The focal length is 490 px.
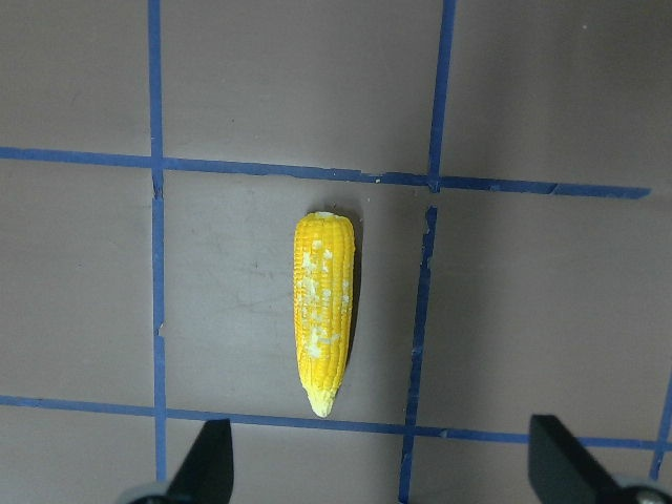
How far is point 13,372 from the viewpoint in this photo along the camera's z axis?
0.52 metres

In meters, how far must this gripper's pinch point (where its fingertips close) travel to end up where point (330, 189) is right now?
0.33

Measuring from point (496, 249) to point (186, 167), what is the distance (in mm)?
312

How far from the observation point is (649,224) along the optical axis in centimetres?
46.9

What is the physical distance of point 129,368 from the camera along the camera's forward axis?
516 millimetres

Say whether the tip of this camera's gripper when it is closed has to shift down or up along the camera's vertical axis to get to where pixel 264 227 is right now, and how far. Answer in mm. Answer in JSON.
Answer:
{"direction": "up", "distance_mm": 84}

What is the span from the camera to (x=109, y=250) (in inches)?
19.26

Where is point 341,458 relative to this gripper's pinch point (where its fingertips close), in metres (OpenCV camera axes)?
(-0.009, 0.166, 0.373)

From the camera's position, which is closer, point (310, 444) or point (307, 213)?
point (307, 213)

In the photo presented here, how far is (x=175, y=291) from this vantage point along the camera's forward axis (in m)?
0.50

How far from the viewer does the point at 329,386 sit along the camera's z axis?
0.47m

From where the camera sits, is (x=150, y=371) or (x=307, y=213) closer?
(x=307, y=213)

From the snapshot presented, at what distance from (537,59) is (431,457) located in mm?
415

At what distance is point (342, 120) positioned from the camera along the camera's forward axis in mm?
456

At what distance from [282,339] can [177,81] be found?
27.1cm

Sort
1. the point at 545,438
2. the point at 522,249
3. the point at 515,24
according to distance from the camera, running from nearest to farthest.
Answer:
the point at 545,438 → the point at 515,24 → the point at 522,249

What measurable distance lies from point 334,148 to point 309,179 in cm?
3.8

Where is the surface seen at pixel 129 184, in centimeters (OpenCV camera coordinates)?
(-20.4, -6.8, 47.4)

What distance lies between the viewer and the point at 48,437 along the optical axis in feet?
1.76

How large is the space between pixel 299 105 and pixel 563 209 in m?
0.27

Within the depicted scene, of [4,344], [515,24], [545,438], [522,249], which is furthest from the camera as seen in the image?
[4,344]

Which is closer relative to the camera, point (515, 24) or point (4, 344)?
point (515, 24)

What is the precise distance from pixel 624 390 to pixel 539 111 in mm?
301

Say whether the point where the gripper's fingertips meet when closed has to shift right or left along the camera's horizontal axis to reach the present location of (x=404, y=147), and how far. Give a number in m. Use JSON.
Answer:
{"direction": "right", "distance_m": 0.050}

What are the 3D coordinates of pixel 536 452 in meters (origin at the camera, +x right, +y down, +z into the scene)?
(0.057, 0.057, 0.141)

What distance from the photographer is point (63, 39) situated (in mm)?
448

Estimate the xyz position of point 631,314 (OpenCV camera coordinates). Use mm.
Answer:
(294, 61, 488)
